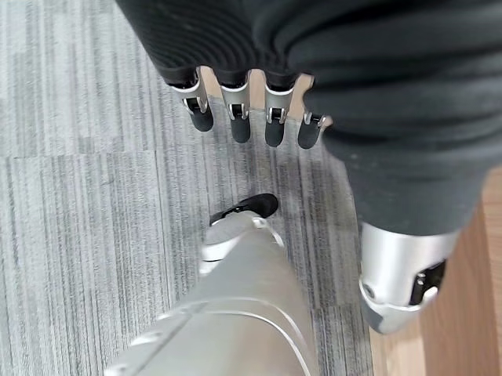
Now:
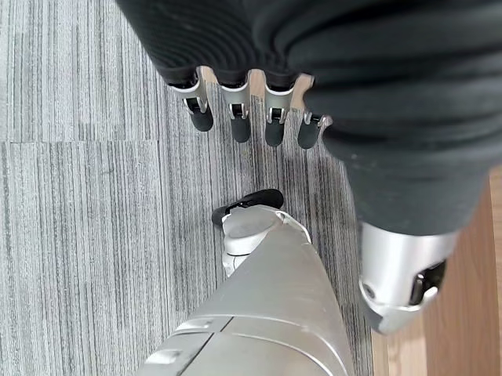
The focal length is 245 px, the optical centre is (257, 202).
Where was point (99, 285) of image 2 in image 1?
[103, 291]
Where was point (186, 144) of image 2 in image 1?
[182, 153]
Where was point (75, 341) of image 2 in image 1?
[82, 346]
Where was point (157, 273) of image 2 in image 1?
[158, 279]
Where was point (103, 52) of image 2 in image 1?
[99, 68]
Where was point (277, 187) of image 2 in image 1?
[271, 192]
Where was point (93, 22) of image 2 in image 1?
[88, 40]
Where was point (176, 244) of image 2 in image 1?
[176, 250]
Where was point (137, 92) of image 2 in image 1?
[134, 105]
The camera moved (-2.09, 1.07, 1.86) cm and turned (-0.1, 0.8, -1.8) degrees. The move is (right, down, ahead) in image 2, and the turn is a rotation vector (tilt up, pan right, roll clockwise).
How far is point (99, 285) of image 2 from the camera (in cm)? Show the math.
In image 1: (103, 291)
Lens distortion: small
Corrected for the turn = (103, 291) rotated by (0.1, -0.8, 1.8) degrees = (96, 286)
Disparity in x = 96 - 99 = -3 px, too small to triangulate
Estimated depth: about 54.5 cm
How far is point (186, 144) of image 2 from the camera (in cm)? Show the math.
In image 1: (182, 153)
Lens distortion: small
Corrected for the turn = (182, 153) rotated by (0.1, -0.8, 1.8) degrees = (180, 150)
Disparity in x = 180 - 186 = -6 px, too small to triangulate
Estimated depth: about 59.8 cm
